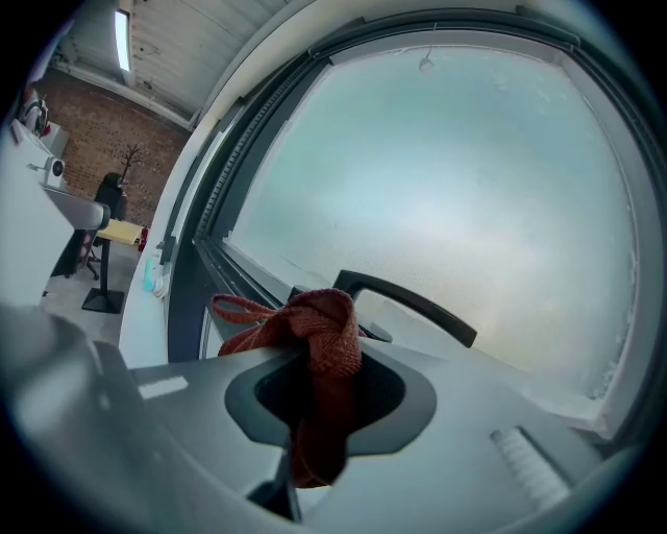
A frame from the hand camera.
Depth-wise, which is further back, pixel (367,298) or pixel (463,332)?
Pixel (367,298), it's more distant.
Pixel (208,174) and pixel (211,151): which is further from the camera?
Pixel (211,151) is farther.
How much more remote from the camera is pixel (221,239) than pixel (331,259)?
Looks like 0.167 metres.
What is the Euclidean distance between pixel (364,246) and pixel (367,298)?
I get 0.061 metres.
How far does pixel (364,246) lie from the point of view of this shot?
It's about 0.186 metres away.
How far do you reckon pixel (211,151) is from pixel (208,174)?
Around 1.808 metres, point to point.
